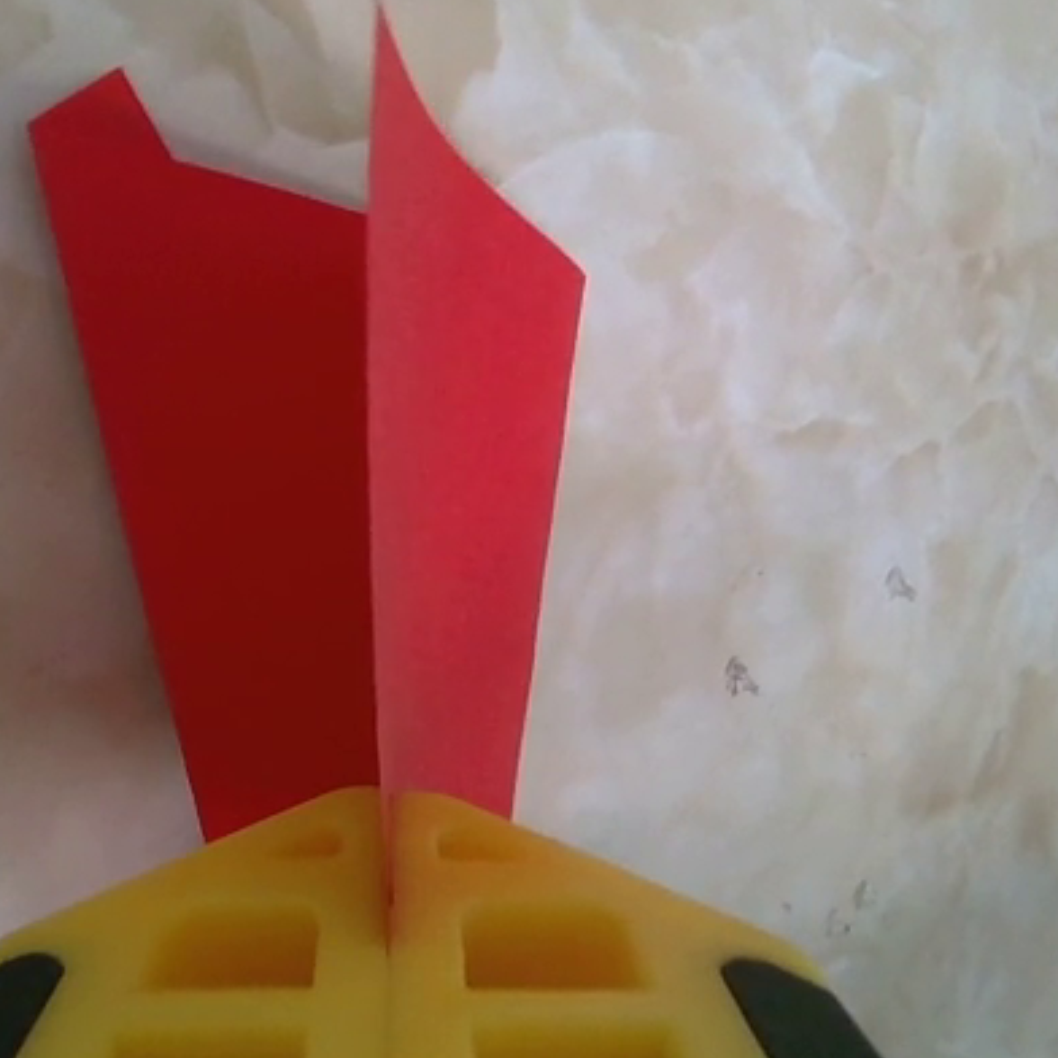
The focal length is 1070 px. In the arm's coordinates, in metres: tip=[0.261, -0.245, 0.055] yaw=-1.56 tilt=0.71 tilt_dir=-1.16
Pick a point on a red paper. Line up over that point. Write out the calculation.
Red paper: pixel (327, 387)
Going straight down, the gripper lands at: (185, 699)
Gap right in the image ≈ 0.018 m
Gap up in the image ≈ 0.036 m
Image right, in the arm's axes = (cos(yaw), sin(yaw)) = (cos(-1.56), sin(-1.56)) = (0.011, -1.000)
Image up, in the arm's axes = (-sin(yaw), cos(yaw)) = (1.000, 0.011)
Move = gap right × image right + gap up × image up = 0.018 × (0.011, -1.000) + 0.036 × (1.000, 0.011) = (0.036, -0.018) m
Target = tip + move = (0.261, -0.245) + (0.036, -0.018) = (0.297, -0.263) m
Distance to move = √(0.036² + (-0.018)²) = 0.040 m
Lined up already (within 0.02 m)? 0.040 ≥ 0.02, so no
